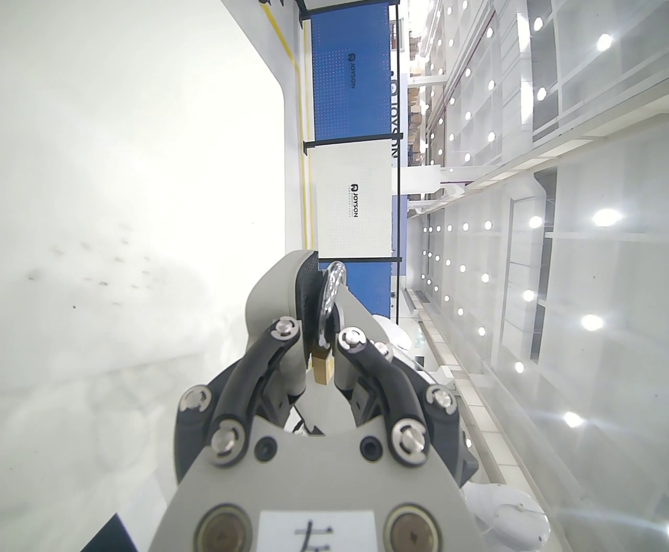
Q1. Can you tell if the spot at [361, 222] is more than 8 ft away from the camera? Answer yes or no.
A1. yes

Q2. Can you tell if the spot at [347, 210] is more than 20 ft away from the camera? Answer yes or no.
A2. no

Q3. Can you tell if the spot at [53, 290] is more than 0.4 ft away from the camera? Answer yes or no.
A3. yes

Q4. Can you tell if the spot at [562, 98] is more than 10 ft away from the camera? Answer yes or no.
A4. yes

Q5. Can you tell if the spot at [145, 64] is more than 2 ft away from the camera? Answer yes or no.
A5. no

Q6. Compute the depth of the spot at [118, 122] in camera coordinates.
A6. around 0.7 ft

